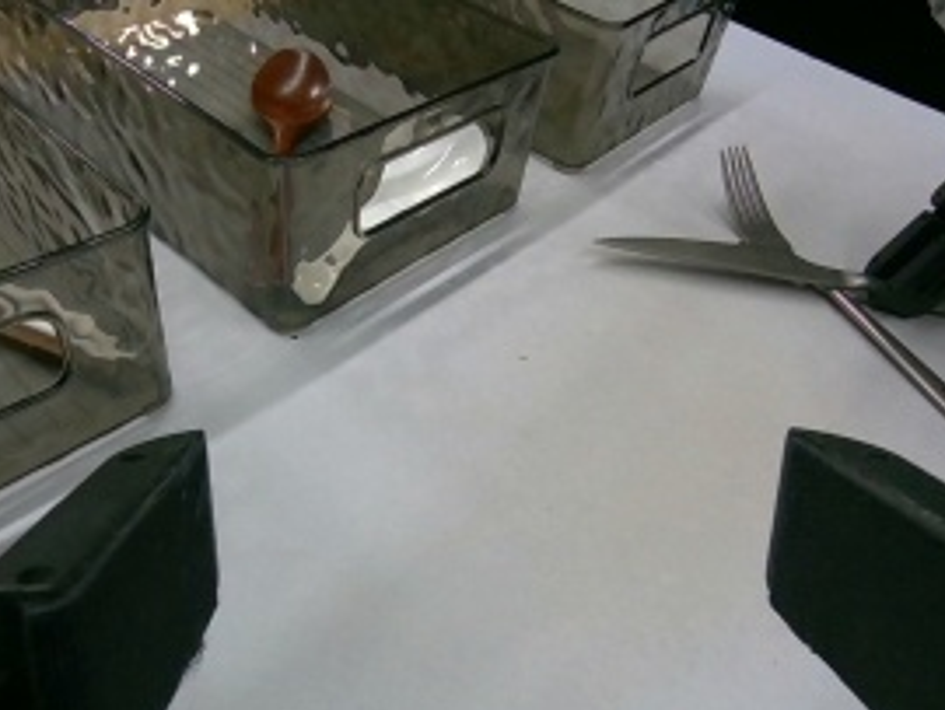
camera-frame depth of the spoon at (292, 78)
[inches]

14.6 in

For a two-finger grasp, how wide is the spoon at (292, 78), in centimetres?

3.7 cm

